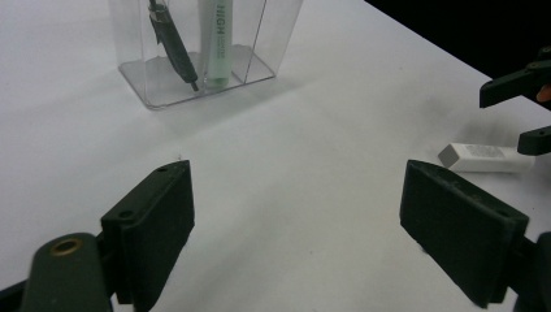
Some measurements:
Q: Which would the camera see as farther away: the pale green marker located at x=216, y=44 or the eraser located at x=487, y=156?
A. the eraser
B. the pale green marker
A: A
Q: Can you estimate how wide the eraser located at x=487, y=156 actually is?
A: 0.024 m
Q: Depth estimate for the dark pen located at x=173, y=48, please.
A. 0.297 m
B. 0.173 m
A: B
